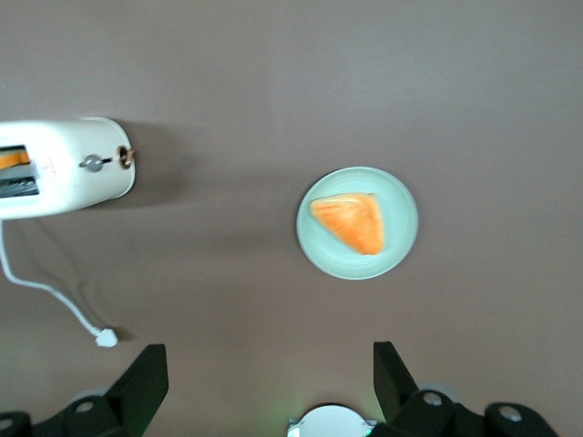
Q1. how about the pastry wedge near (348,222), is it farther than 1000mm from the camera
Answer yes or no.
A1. no

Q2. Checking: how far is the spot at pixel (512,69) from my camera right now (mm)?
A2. 537mm or so.

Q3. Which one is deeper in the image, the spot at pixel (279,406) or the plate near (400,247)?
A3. The spot at pixel (279,406), by depth.

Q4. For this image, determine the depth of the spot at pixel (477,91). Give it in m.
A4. About 0.548m.

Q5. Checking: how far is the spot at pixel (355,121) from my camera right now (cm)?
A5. Around 57.2cm.

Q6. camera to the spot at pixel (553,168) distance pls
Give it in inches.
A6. Depth: 22.5in.

